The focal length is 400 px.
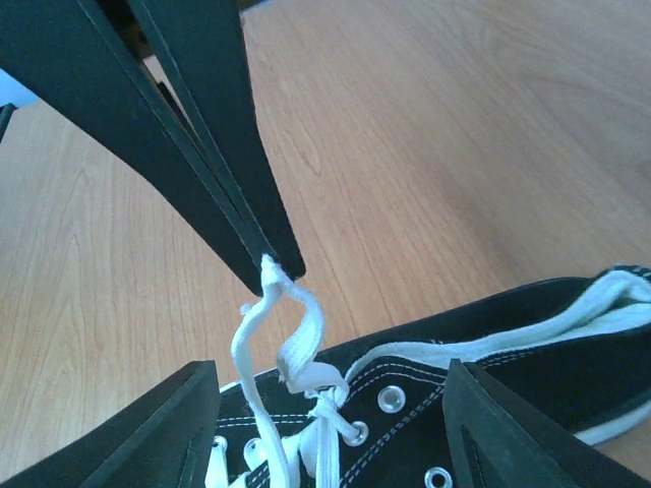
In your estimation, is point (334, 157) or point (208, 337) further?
point (334, 157)

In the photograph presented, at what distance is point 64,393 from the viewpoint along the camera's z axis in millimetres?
236

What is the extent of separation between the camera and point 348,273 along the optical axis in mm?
232

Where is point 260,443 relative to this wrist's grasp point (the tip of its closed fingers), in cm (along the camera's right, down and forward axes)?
(-2.7, 4.4, 5.9)

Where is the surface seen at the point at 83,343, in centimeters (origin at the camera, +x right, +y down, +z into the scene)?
(-15.6, 6.4, 25.4)

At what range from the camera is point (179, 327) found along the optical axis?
0.793 ft

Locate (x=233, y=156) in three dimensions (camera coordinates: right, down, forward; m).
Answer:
(-0.017, -0.016, 0.073)

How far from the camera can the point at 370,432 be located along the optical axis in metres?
0.136

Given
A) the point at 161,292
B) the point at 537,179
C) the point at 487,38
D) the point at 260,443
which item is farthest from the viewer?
the point at 487,38

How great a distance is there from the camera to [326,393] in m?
0.137

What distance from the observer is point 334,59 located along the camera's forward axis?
14.54 inches

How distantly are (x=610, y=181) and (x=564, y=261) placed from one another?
0.200 ft

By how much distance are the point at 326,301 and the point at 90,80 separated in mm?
177

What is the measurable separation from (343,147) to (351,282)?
115 millimetres

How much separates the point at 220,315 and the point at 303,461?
0.123 m

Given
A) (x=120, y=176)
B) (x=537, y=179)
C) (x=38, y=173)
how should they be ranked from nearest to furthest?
(x=537, y=179), (x=120, y=176), (x=38, y=173)

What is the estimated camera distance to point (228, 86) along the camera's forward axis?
0.226 feet

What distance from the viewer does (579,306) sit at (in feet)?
0.441

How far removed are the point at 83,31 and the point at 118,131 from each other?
1.5cm

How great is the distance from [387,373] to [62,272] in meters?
0.275

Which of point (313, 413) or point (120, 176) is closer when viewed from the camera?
point (313, 413)

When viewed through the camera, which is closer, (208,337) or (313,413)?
(313,413)

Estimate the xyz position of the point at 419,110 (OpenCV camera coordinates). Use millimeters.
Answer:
(70, -100, 298)

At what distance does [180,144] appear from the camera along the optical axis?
71 mm

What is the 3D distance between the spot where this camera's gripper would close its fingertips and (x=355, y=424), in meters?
0.049

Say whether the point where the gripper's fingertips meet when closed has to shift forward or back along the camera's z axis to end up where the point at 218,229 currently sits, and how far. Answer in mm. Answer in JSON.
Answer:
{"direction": "back", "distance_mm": 17}

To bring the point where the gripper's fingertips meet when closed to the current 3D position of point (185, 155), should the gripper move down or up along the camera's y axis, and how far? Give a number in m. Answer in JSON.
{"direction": "up", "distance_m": 0.050}
